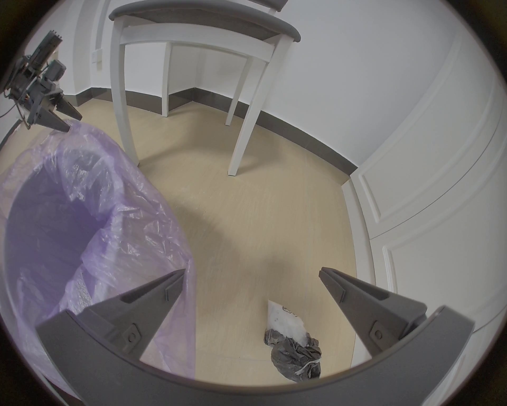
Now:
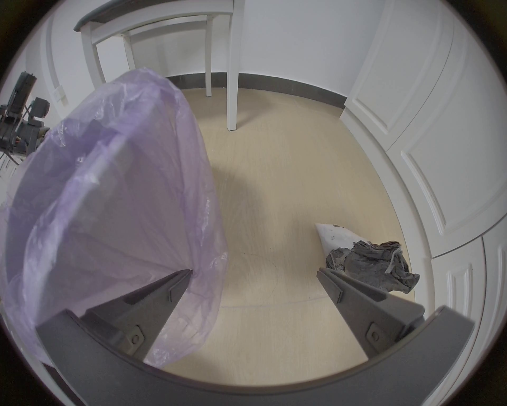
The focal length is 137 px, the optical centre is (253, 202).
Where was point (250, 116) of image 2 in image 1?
[255, 164]
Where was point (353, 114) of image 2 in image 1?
[354, 188]
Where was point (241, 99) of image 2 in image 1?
[254, 140]
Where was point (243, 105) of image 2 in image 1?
[254, 148]
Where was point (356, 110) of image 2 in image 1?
[358, 187]
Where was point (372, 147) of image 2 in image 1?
[359, 228]
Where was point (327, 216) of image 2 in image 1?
[284, 292]
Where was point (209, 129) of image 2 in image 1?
[211, 166]
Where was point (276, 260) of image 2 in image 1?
[220, 319]
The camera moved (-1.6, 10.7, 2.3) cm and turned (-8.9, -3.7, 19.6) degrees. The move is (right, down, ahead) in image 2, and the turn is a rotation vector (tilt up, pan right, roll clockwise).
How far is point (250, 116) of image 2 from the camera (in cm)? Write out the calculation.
Same point in image 1: (255, 164)
Lens distortion: too large to triangulate
Depth: about 49.7 cm
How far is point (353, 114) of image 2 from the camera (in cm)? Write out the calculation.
Same point in image 1: (354, 188)
Lens distortion: too large to triangulate
Depth: about 52.1 cm
